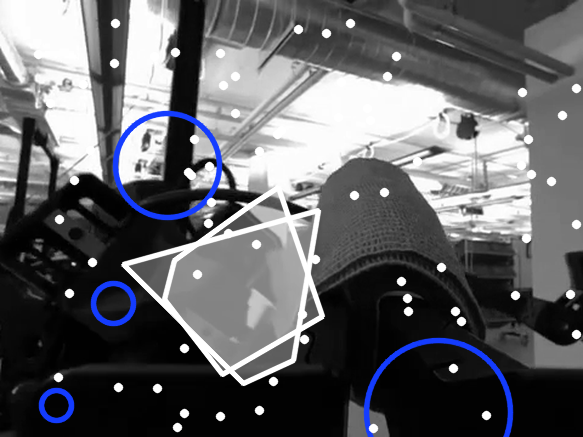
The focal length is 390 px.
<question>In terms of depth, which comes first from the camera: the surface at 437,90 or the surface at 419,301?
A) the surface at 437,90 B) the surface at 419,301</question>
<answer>B</answer>
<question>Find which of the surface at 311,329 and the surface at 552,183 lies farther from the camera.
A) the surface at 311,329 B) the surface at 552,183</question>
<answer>B</answer>
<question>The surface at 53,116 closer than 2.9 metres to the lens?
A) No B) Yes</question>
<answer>A</answer>
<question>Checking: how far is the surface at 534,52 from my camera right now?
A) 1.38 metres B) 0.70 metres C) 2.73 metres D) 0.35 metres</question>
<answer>C</answer>
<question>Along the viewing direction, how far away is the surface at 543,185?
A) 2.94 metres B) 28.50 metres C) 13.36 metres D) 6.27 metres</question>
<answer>A</answer>
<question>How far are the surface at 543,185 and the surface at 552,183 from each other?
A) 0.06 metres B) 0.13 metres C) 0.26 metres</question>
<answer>A</answer>
